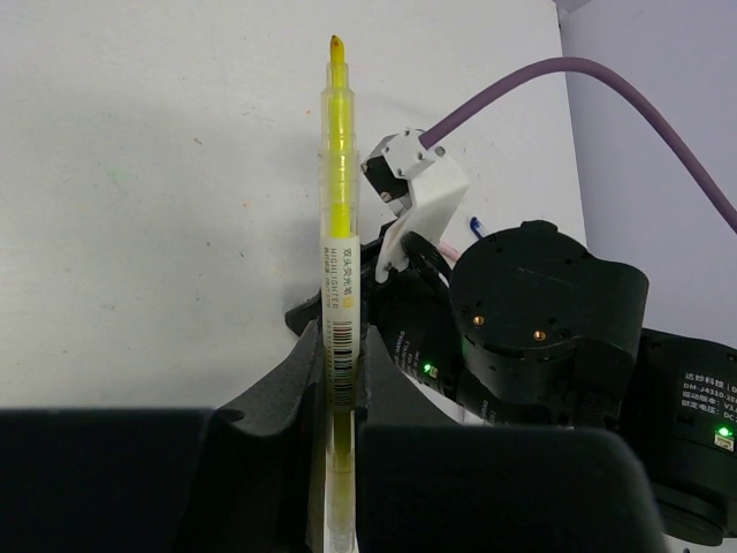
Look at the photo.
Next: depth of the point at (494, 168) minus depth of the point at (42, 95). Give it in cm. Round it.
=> Approximately 30 cm
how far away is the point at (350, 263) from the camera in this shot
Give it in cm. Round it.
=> Approximately 11 cm
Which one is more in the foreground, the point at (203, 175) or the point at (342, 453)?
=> The point at (342, 453)
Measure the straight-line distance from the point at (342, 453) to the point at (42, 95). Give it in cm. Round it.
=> Approximately 29 cm
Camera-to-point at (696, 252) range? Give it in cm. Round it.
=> Approximately 65 cm
